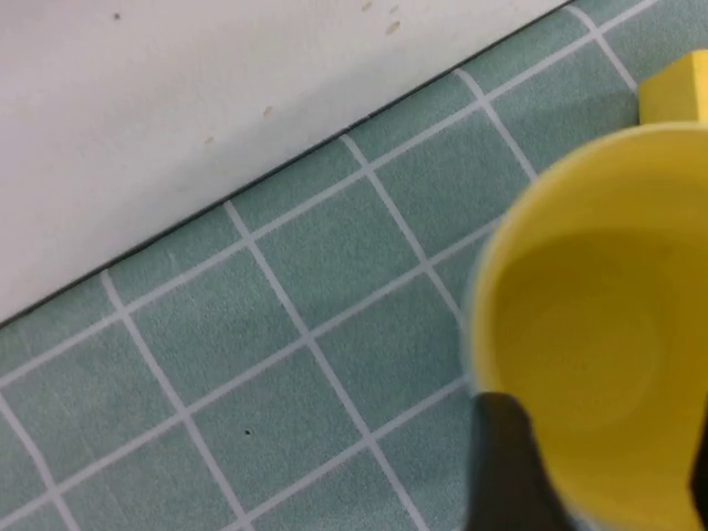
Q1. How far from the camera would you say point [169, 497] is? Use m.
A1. Around 0.25 m

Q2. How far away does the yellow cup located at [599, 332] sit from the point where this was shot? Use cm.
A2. Around 23 cm

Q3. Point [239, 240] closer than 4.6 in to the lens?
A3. No

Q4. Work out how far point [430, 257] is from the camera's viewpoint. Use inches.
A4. Around 11 in

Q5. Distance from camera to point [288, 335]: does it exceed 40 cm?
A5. No

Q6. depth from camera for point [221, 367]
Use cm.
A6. Around 27 cm

